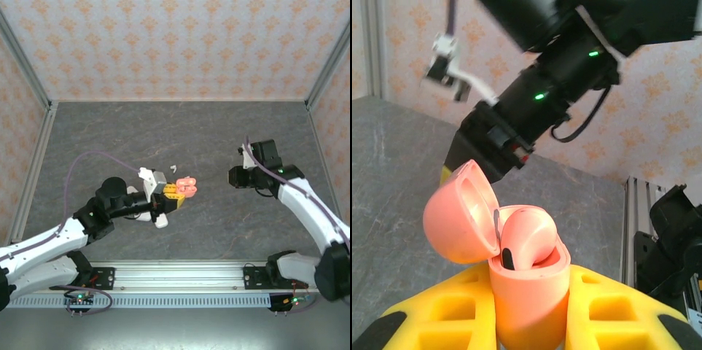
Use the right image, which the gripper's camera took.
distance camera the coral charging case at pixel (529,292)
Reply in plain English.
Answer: The coral charging case at pixel (529,292) has a depth from the camera of 6.5 centimetres.
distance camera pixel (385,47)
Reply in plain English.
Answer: Pixel (385,47) has a depth from the camera of 74.9 centimetres.
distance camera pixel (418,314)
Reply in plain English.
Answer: Pixel (418,314) has a depth from the camera of 6.0 centimetres.
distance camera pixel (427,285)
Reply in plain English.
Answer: Pixel (427,285) has a depth from the camera of 34.9 centimetres.
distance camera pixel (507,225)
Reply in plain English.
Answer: Pixel (507,225) has a depth from the camera of 7.4 centimetres.
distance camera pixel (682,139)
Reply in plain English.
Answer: Pixel (682,139) has a depth from the camera of 63.2 centimetres.
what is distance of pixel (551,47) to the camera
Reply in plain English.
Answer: The range from the camera to pixel (551,47) is 25.6 centimetres.
